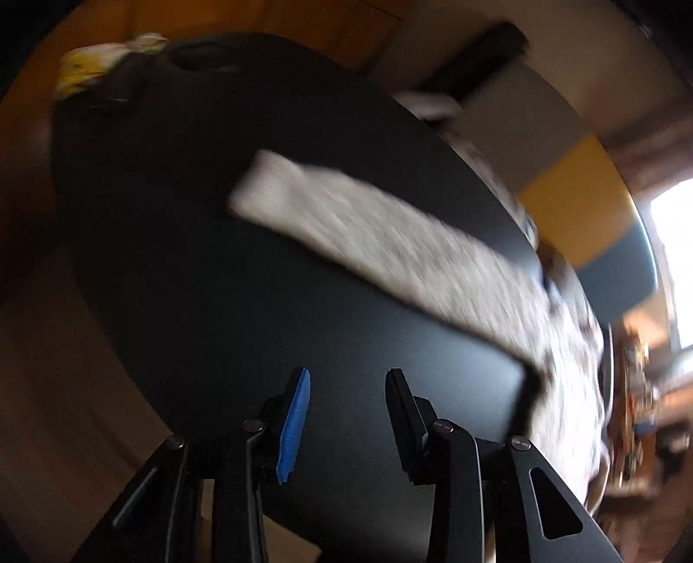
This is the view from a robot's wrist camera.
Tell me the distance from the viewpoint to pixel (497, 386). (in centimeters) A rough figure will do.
Close to 24 cm.
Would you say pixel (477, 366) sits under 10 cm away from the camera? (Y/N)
N.
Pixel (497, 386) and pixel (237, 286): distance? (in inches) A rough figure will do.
They're about 10 in apart.
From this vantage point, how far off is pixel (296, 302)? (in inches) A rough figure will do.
About 7 in from the camera.
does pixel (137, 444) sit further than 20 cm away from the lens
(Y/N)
N.
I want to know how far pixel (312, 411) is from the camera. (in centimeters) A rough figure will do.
About 16 cm.
